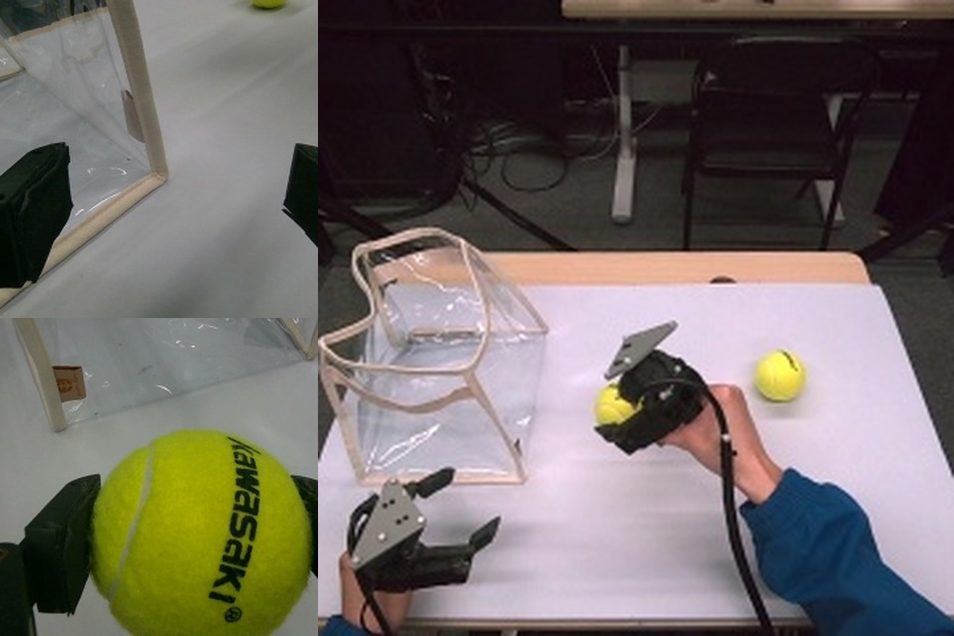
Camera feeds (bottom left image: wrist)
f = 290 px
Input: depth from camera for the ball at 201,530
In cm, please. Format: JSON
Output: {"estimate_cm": 6.5}
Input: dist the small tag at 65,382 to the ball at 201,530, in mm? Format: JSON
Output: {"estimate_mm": 160}
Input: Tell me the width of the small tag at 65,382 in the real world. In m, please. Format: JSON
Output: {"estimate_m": 0.018}
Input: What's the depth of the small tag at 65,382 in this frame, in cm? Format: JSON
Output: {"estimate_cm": 18.6}
